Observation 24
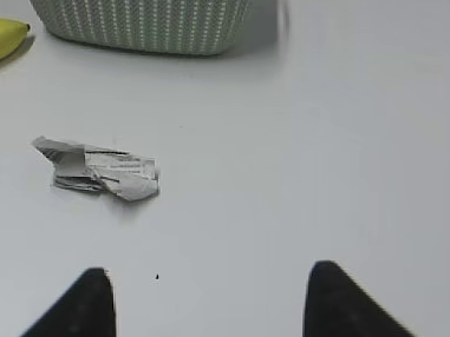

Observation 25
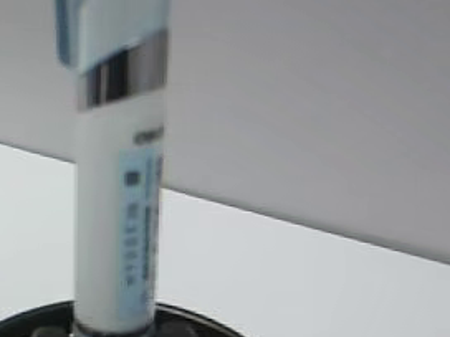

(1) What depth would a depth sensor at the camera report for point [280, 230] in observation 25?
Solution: 0.319 m
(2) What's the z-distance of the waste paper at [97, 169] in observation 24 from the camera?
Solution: 0.405 m
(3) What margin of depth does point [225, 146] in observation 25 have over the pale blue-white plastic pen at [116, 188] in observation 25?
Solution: 0.227 m
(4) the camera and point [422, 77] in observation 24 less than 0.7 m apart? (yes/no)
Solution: yes
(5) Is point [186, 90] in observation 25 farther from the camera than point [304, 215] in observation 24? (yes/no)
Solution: no
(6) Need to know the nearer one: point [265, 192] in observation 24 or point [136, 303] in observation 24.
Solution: point [136, 303] in observation 24
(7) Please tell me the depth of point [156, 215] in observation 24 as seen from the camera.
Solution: 0.401 m
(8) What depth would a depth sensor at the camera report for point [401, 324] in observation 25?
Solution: 0.276 m
